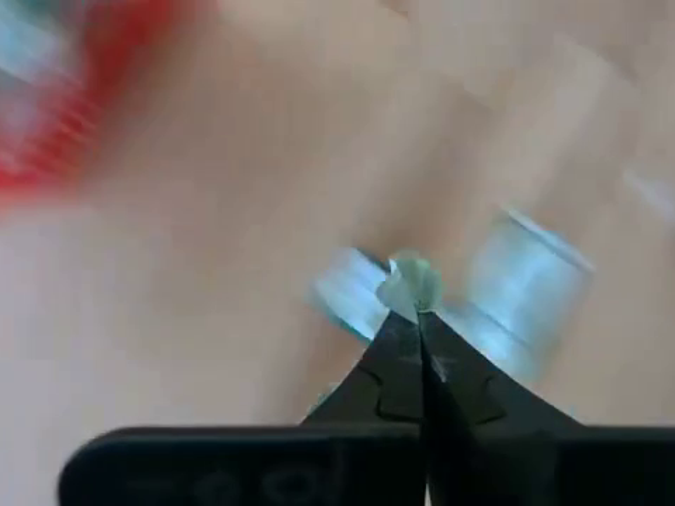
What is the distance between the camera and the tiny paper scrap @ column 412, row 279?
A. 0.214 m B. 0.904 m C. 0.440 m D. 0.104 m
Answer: A
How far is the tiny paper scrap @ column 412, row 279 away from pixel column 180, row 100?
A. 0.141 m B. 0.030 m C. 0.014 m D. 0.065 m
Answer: A
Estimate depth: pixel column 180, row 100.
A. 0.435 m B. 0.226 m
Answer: B
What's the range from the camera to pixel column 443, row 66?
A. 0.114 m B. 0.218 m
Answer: B
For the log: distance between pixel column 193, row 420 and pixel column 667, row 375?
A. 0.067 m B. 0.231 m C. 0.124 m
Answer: B
